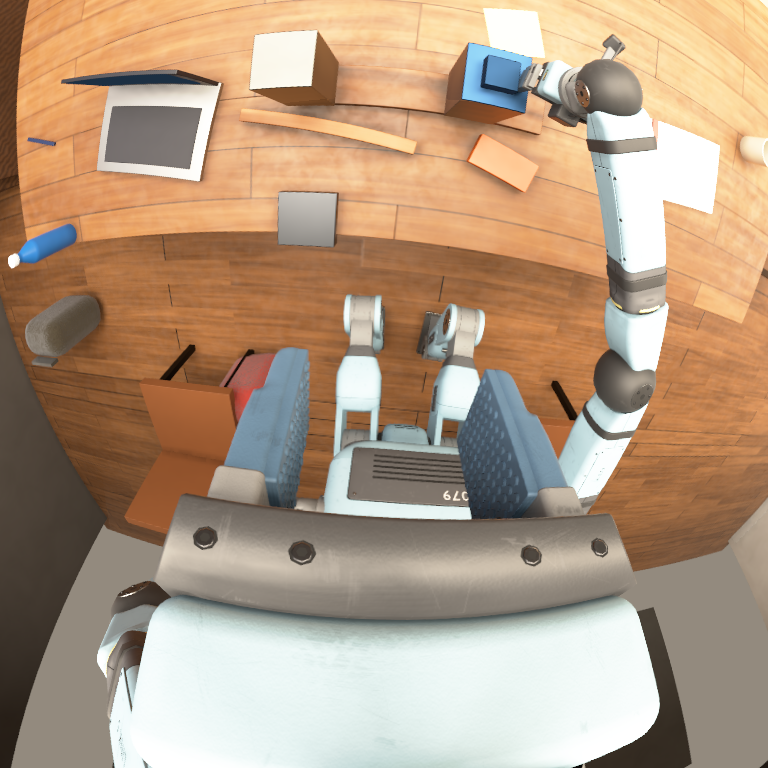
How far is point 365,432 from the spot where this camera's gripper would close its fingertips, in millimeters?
1011

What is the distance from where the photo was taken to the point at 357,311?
3.773 ft

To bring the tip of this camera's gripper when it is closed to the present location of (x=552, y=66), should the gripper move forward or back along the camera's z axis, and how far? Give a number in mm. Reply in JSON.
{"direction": "forward", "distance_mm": 159}

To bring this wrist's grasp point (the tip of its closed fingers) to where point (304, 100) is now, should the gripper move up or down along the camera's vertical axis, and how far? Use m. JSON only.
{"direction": "up", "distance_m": 0.527}

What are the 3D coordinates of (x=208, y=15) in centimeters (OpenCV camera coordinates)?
(-39.0, -81.9, 44.3)

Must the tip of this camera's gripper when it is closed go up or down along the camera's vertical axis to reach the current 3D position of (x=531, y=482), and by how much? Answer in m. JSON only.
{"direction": "down", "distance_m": 0.019}

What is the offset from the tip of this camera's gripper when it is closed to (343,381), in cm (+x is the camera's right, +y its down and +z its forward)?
(-12.4, -1.3, 96.2)

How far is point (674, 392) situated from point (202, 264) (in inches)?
113.66

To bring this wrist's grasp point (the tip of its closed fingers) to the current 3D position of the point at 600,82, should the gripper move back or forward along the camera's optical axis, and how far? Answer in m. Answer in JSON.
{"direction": "forward", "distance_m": 0.097}

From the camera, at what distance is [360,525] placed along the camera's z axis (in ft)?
0.208

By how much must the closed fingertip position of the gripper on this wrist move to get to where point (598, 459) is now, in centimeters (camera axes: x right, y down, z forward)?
(34.2, 11.5, 37.7)

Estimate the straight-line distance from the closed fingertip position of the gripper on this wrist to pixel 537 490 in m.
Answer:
0.063

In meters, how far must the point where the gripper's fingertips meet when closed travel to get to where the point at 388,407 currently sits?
1.883

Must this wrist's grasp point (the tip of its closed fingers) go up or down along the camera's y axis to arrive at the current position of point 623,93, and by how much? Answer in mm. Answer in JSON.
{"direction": "up", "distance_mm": 293}

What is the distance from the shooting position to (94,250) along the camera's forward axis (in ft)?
4.839

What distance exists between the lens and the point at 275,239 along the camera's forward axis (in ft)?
4.901

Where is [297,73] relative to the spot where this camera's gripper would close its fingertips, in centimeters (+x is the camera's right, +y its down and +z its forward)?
(-13.0, -46.3, 26.0)

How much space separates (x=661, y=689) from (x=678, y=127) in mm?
7425

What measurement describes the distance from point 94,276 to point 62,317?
0.338 meters

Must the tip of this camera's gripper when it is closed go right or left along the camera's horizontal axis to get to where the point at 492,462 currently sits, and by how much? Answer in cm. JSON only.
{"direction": "right", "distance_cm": 3.1}
